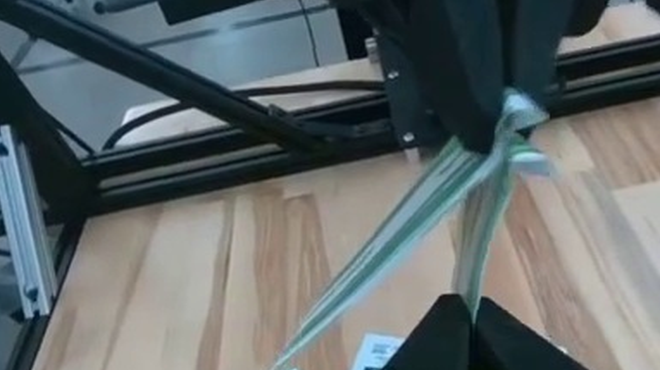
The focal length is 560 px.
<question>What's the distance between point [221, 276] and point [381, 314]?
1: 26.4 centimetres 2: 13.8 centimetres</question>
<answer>2</answer>
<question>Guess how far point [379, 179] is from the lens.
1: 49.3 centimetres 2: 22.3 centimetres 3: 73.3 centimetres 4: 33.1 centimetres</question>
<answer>1</answer>
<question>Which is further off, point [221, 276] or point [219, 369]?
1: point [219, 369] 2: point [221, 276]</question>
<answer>2</answer>
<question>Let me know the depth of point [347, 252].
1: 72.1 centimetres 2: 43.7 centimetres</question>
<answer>2</answer>
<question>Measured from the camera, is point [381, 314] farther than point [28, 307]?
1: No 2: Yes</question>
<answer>1</answer>
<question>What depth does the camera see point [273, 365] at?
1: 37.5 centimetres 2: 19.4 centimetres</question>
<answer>1</answer>
